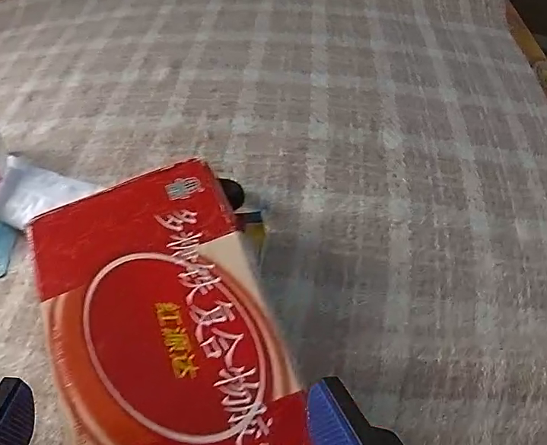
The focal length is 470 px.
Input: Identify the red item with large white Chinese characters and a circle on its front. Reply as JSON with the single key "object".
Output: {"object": "box"}
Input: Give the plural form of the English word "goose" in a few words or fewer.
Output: geese
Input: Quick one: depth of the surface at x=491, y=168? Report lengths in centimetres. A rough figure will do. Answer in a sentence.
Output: From the lens, the surface at x=491, y=168 is about 23 cm away.
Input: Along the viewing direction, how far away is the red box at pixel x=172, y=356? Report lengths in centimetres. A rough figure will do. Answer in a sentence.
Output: The z-distance from the camera to the red box at pixel x=172, y=356 is 14 cm.
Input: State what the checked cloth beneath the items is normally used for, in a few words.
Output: covering a bed or table
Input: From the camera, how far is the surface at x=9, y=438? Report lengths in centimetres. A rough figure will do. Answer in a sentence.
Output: Seen from the camera, the surface at x=9, y=438 lies at a depth of 8 cm.
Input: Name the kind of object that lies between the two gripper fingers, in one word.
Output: box
